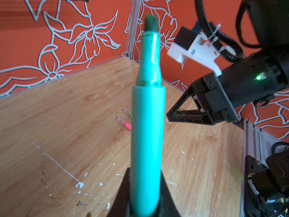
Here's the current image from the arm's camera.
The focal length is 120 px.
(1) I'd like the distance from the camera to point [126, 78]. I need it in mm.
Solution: approx. 588 mm
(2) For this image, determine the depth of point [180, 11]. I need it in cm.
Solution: approx. 54.1 cm
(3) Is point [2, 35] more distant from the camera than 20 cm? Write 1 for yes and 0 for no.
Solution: 1
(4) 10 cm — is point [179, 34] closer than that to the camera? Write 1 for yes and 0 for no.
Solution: 0
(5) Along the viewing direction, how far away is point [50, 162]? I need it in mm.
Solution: approx. 292 mm
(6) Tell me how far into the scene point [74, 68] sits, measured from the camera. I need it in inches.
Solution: approx. 21.6 in
